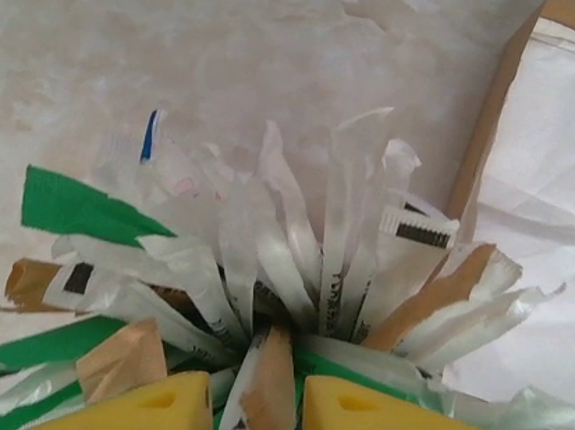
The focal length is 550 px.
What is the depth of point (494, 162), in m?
0.29
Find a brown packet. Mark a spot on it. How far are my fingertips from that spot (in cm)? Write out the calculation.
Where the fingertips would meet: at (258, 400), depth ≈ 9.4 cm
Brown packet: at (440, 292), depth ≈ 11.3 cm
Ahead = object depth − fingertip depth = 11.3 − 9.4 = 1.9 cm
Right of the fingertips ≈ 3.8 cm
Down from the fingertips ≈ -1.5 cm
Distance = √(ahead² + right² + down²) = √(1.9² + 3.8² + (-1.5)²) = 4.5 cm
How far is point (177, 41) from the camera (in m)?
0.36
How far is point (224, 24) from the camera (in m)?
0.36
